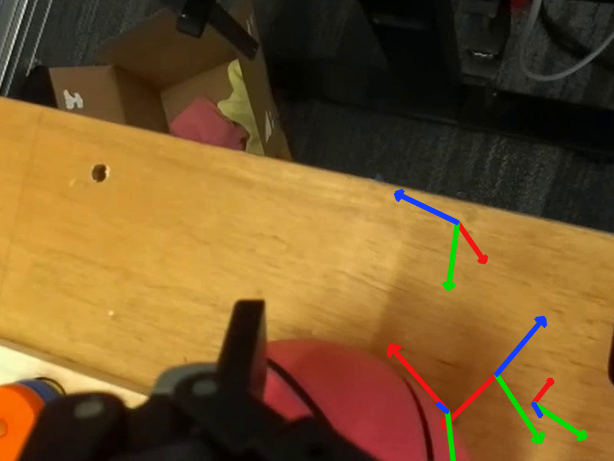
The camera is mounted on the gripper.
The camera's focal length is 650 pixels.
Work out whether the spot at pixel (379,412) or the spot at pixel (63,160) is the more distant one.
the spot at pixel (63,160)
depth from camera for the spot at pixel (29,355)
30.9 cm
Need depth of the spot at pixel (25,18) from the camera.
133.2 cm
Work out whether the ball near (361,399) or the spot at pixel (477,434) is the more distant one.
the spot at pixel (477,434)
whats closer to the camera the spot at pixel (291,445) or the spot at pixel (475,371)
the spot at pixel (291,445)
